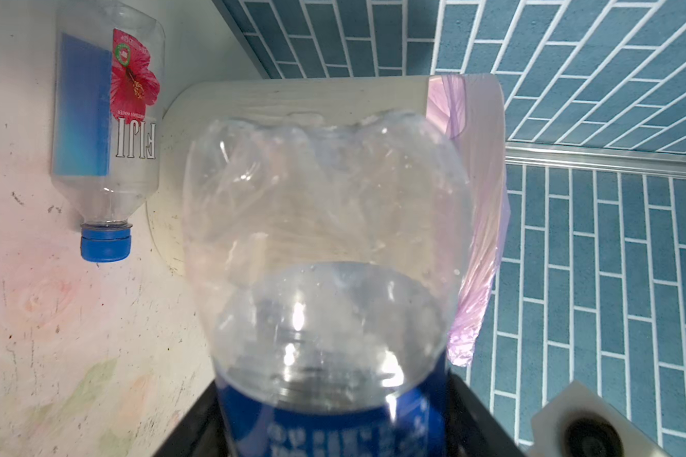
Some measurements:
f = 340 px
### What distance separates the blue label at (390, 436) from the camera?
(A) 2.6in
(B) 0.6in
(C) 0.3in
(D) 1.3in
(A) 2.6in

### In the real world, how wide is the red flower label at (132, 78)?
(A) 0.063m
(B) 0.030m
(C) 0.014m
(B) 0.030m

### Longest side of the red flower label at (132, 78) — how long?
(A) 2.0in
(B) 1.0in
(A) 2.0in

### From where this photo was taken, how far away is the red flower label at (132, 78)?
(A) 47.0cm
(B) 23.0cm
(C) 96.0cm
(B) 23.0cm

